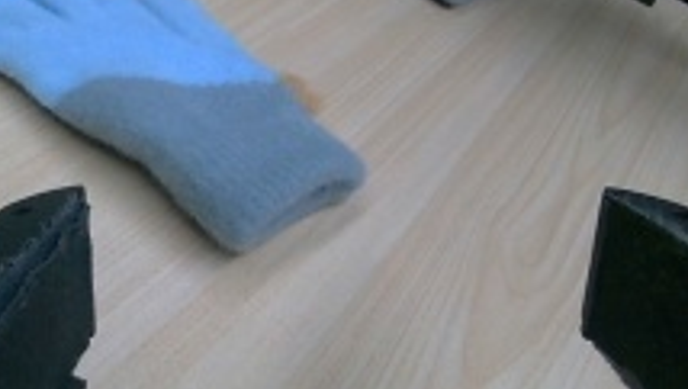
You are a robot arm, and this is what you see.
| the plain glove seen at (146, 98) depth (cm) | 18.4 |
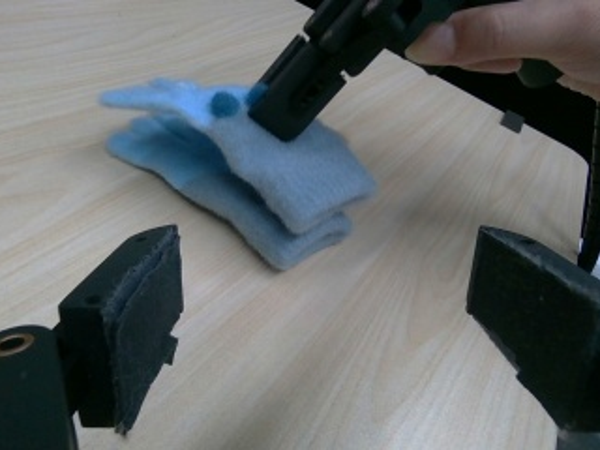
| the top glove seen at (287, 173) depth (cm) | 17.5 |
